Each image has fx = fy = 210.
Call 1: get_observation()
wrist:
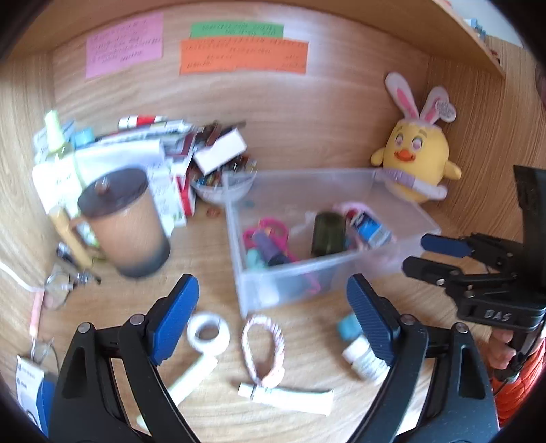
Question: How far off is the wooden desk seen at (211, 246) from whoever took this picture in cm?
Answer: 27.2 cm

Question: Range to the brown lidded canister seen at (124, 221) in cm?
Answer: 16.5 cm

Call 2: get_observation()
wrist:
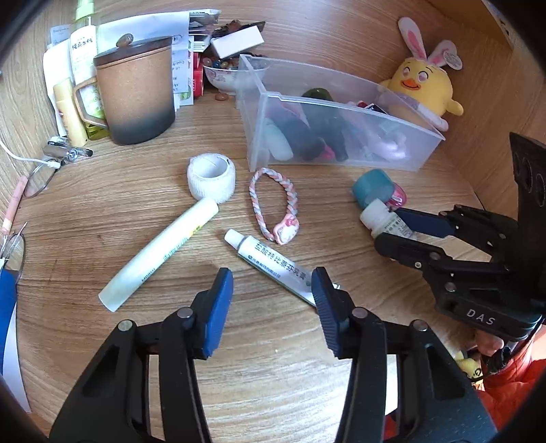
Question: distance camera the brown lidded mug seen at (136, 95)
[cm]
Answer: 14.4 cm

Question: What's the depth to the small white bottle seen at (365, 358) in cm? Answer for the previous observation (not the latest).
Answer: 14.2 cm

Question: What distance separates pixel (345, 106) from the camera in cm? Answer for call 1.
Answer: 35.0 cm

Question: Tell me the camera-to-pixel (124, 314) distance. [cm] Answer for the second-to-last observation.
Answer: 17.7 cm

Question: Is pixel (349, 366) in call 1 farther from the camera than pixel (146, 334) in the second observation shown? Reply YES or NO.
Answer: YES

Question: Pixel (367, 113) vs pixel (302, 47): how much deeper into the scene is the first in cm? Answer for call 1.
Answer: 10.8 cm

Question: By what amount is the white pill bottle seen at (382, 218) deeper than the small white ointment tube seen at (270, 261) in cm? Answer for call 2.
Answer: 2.3 cm

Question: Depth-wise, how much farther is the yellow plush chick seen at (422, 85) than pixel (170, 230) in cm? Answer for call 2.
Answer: 13.9 cm

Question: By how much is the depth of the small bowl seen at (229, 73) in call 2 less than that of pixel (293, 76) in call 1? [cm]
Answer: 5.9 cm

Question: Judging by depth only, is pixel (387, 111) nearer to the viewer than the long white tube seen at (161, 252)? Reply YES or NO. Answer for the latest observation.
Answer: NO

